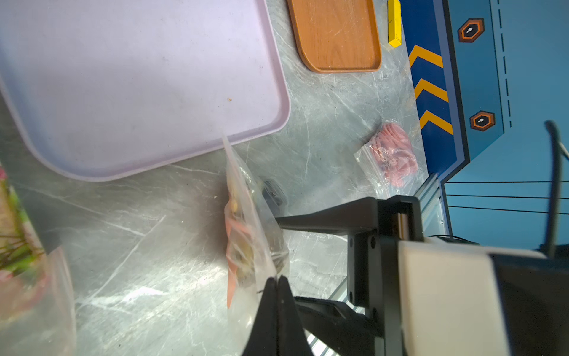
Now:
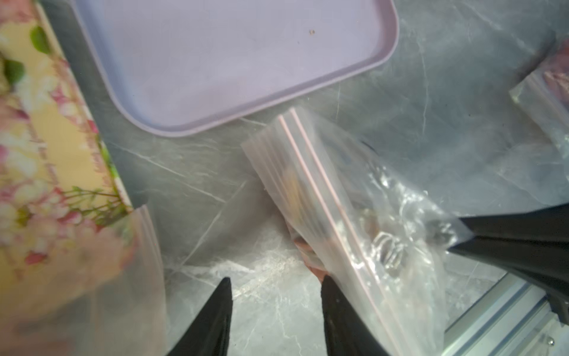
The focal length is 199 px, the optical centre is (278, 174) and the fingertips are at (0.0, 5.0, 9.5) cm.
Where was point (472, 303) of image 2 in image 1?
[331, 292]
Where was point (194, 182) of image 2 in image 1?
[112, 219]
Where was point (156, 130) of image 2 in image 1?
[74, 175]
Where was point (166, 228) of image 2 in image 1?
[78, 263]
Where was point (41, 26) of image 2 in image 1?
out of view
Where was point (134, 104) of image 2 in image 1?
[49, 147]
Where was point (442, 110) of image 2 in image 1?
[317, 162]
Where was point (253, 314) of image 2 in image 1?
[165, 331]
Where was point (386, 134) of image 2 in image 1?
[281, 177]
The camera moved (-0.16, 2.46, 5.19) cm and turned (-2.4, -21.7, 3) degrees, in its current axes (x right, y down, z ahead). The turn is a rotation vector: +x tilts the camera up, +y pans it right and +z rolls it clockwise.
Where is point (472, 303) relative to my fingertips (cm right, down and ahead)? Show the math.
In image 1: (331, 292)
Lens distortion: small
With the camera's turn undone = (331, 292) rotated by (2.4, 21.7, -3) degrees = (431, 298)
Disparity in x = 431 − 472 = -41 px
Pixels from centre = 431 − 278 = 153 px
Depth = (focal length × move right − pixels from centre × move ahead) ÷ disparity = (199 × (-0.16) − 153 × 5.19) ÷ (-41) = (-31.84 − 794.07) ÷ (-41) = -825.91 ÷ (-41) = 20.1 cm
Right of the camera ≈ 19.6 cm
Down from the camera ≈ 12.1 cm
Offset = (right, down, depth) − fingertips = (19.6, 12.1, 20.1) − (0.0, 5.0, 9.5) = (19.6, 7.1, 10.6) cm
Would closing now pinch that exact spot? no
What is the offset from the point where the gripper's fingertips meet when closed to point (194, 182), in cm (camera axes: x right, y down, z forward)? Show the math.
In image 1: (112, 219)
Lens distortion: small, but non-square pixels can throw off triangulation
Depth by eye ≈ 13.7 cm
Right of the camera = (x − centre x) × depth ÷ focal length = (194 − 278) × 13.7 ÷ 199 = -5.8 cm
Down from the camera = (y − centre y) × depth ÷ focal length = (182 − 174) × 13.7 ÷ 199 = 0.6 cm
Offset = (right, down, depth) − fingertips = (-5.8, 0.6, 13.7) − (0.0, 5.0, 9.5) = (-5.8, -4.4, 4.2) cm
Would closing now pinch that exact spot? no
